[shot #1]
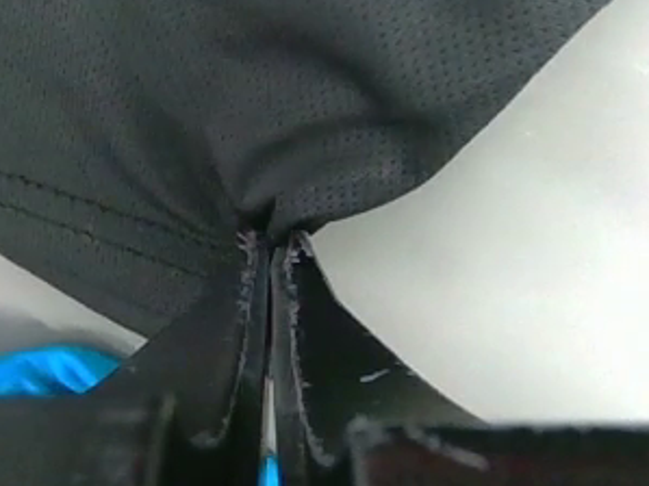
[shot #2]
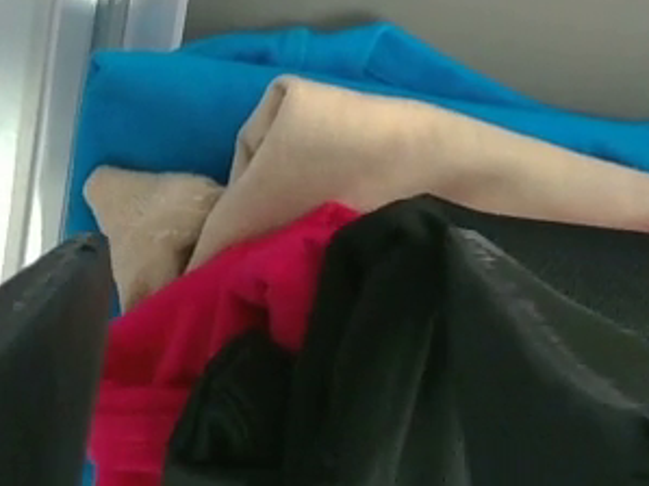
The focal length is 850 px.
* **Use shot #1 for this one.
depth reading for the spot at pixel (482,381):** 0.163m
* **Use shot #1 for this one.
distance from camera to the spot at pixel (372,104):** 0.120m
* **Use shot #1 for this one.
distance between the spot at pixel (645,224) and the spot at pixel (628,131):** 0.017m
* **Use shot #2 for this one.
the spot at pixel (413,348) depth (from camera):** 0.149m
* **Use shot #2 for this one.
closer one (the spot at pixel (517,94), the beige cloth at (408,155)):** the beige cloth at (408,155)
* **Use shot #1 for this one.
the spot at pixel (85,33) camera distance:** 0.129m
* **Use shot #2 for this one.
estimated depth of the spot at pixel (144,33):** 0.200m
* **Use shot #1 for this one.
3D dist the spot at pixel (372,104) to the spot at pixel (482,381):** 0.066m
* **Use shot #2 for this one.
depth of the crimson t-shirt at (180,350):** 0.173m
